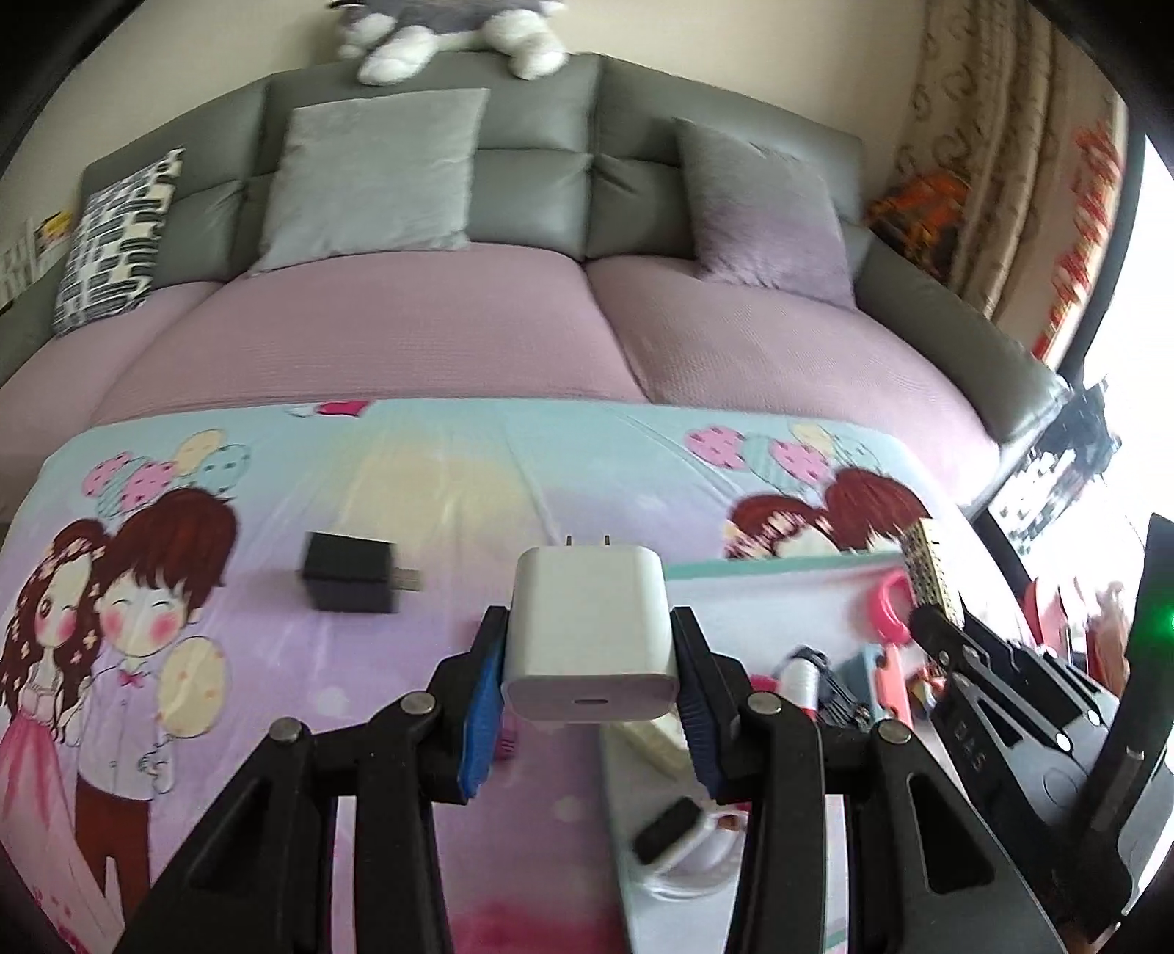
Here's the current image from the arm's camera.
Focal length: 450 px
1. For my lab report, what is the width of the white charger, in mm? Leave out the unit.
39
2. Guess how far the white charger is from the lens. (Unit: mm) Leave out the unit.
101
